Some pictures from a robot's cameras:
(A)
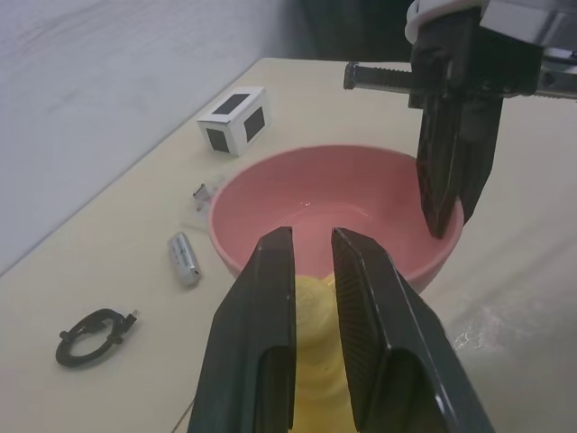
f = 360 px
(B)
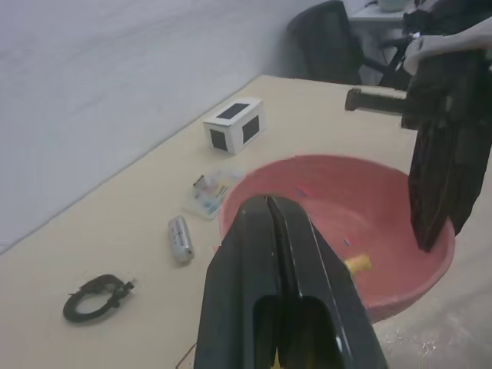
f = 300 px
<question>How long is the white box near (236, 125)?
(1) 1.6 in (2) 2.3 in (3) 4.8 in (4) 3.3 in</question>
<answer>(3)</answer>
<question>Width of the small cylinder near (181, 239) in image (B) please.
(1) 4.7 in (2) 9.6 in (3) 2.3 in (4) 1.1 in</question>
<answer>(4)</answer>
